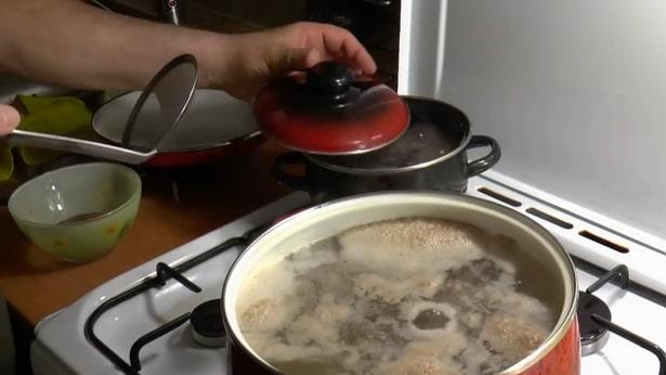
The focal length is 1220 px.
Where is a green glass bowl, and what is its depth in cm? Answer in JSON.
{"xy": [78, 209], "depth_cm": 139.2}
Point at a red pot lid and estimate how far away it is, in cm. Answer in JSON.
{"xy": [330, 112], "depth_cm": 121.3}
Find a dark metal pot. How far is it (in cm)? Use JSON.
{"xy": [397, 159], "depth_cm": 127.2}
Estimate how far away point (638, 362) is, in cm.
114.0
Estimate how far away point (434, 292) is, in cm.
104.2
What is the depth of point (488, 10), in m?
1.341
